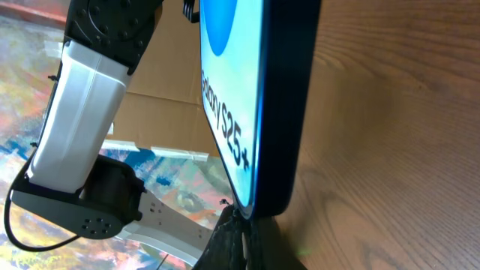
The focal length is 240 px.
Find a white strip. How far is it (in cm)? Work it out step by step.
Location: (162, 152)
Endpoints: (152, 151), (207, 157)
Apparent size = √((207 − 152)² + (157 − 151)²) = 55 px
Physical size ≈ 22.5 cm
Distance from the camera = focal length × physical size ÷ apparent size = 240 × 22.5 ÷ 55 = 98.2 cm
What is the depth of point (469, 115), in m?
0.233
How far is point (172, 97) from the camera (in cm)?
90.8
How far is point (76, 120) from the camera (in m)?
0.229
